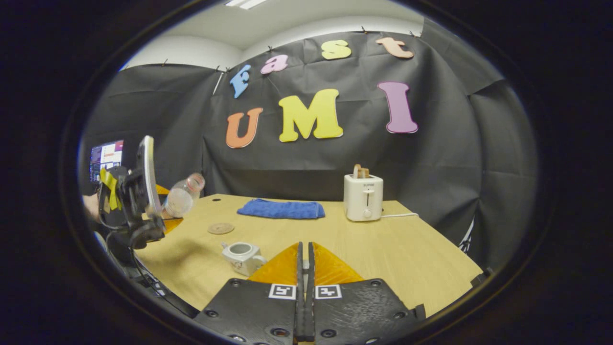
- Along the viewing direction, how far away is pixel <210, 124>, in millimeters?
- 986 mm
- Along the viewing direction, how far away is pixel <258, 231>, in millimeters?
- 431 mm
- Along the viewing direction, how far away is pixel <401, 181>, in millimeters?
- 610 mm
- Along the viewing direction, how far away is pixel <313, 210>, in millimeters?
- 582 mm
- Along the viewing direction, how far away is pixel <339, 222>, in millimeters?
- 497 mm
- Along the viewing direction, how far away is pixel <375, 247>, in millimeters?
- 312 mm
